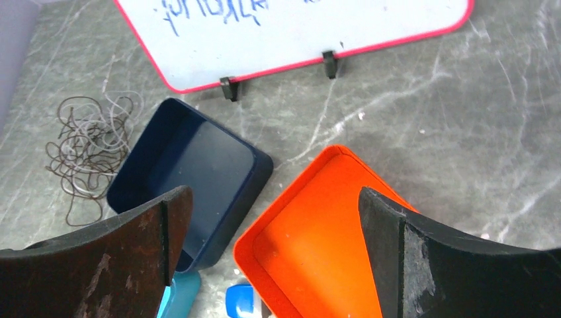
Quick one: depth of the orange tray at (300,255) (cm)? Digits only.
Answer: 36.4
How far does the navy tray at (188,152) sit from the gripper fingertips (cm)? Digits only.
Answer: 33.6
Would the gripper have to move left or right to meet the orange tray at (300,255)?
Answer: right
